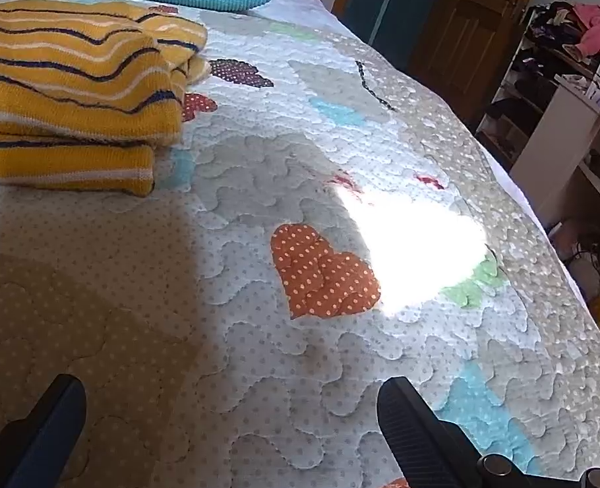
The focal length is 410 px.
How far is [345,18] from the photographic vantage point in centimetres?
286.6

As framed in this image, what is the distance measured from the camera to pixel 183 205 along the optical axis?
200 millimetres

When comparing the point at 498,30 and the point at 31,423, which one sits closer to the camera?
the point at 31,423

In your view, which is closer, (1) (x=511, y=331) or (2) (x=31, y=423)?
(2) (x=31, y=423)

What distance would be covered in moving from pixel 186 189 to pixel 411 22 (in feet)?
11.32

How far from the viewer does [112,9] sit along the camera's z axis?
0.26 metres

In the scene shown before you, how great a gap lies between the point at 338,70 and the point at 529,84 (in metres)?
1.93

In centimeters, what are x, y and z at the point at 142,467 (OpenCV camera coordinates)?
(-4.7, 7.1, 10.6)

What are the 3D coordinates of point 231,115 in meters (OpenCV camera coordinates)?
(-0.050, -0.098, 0.294)

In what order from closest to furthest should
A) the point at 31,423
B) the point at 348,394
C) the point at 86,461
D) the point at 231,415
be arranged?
the point at 31,423, the point at 86,461, the point at 231,415, the point at 348,394

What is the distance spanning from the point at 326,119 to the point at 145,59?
0.18 m

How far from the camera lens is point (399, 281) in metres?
0.21

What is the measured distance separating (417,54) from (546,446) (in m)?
3.40

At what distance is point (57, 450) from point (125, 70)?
191mm

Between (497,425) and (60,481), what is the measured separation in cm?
18.7

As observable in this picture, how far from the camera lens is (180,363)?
0.14 metres

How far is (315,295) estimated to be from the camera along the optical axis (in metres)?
0.18

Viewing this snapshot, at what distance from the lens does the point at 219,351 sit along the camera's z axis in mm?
147

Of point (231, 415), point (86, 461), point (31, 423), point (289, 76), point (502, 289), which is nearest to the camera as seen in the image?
point (31, 423)

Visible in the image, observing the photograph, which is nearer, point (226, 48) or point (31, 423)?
point (31, 423)

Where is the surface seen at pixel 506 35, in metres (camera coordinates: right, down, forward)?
(1.354, -1.305, 2.075)

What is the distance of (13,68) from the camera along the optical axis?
0.17 meters

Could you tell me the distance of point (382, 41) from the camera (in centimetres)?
305.7
